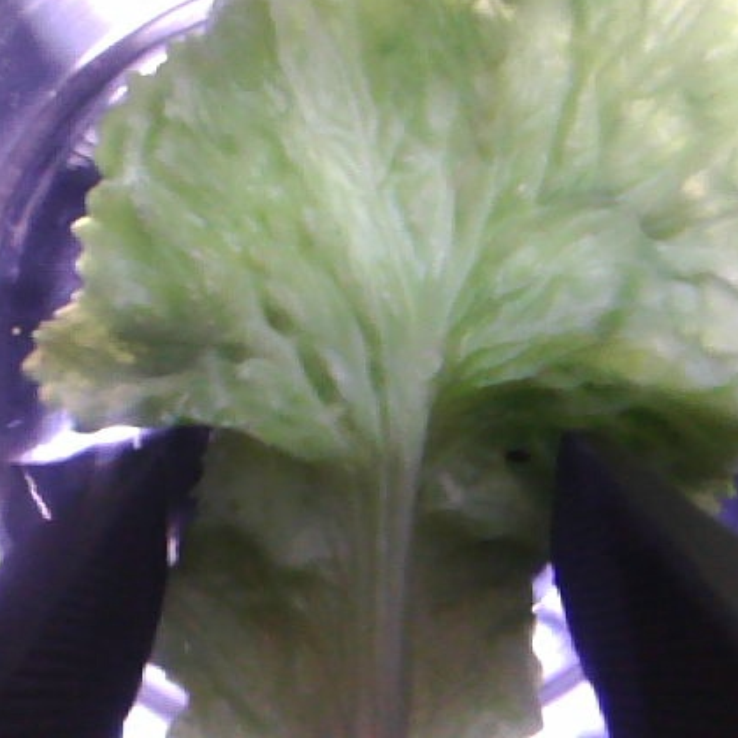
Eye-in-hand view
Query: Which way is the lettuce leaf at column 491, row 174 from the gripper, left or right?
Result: Right
